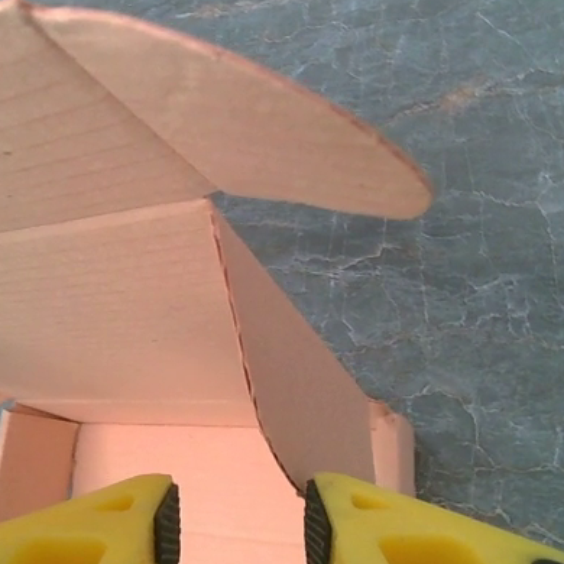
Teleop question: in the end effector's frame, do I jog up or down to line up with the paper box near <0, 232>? up
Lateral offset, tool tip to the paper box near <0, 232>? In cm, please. left by 4.2
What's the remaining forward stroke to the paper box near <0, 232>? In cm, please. 2.4
